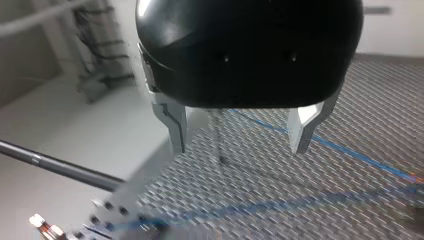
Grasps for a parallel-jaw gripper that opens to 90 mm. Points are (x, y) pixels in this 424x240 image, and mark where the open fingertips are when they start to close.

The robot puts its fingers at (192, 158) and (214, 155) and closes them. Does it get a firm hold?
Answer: No

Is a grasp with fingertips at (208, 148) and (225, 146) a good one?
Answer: Yes

